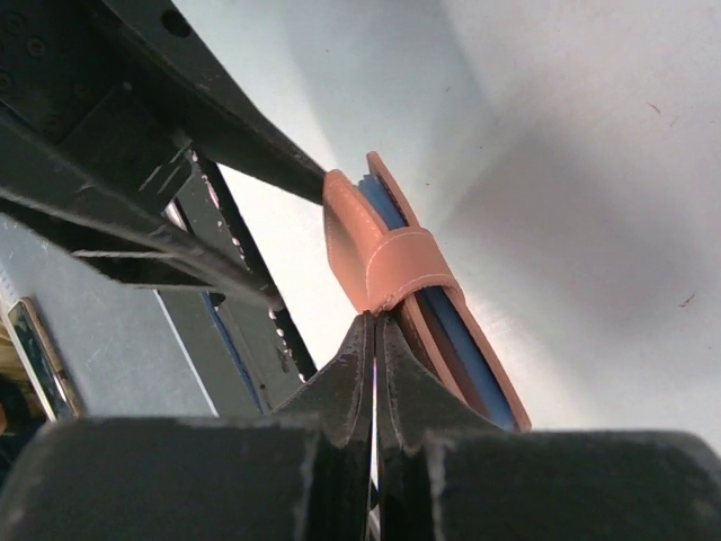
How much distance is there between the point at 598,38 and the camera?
0.548 feet

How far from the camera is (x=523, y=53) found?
0.184m

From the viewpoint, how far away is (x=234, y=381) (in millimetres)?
368

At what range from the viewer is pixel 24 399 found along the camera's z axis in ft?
2.932

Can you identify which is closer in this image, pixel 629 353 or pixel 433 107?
pixel 629 353

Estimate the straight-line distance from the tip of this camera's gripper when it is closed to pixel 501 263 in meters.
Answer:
0.089

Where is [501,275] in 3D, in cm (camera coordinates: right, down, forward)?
(6.3, 0.2, 21.6)

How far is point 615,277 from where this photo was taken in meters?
0.185

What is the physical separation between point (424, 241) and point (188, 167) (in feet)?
0.395

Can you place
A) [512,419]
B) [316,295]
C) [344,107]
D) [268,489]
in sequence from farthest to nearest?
1. [316,295]
2. [344,107]
3. [512,419]
4. [268,489]

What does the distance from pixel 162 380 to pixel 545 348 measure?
0.355 m

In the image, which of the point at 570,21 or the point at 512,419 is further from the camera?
the point at 570,21

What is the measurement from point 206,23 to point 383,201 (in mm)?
203

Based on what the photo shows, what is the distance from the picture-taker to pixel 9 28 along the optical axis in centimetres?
14.5

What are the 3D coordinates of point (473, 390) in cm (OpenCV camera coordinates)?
(3.0, 3.2, 12.6)

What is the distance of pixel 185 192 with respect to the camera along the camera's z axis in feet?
1.131

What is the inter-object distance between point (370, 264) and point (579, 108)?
10.3cm

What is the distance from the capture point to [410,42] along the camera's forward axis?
211 mm

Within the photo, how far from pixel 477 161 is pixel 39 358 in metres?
0.621

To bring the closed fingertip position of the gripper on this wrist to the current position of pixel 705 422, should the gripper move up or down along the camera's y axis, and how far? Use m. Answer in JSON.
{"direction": "down", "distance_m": 0.041}

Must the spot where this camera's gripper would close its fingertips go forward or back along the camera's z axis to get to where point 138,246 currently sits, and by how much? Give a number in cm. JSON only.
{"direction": "forward", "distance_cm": 1.8}

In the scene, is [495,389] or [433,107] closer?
[495,389]

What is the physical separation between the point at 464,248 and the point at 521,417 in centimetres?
11.0

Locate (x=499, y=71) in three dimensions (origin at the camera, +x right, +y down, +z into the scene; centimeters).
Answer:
(5.6, -8.0, 19.1)

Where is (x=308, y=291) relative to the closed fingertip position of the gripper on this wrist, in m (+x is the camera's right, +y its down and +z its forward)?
(-0.036, -0.004, 0.148)

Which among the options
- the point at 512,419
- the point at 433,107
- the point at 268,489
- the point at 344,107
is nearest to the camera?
the point at 268,489

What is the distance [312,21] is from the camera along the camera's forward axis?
0.241m
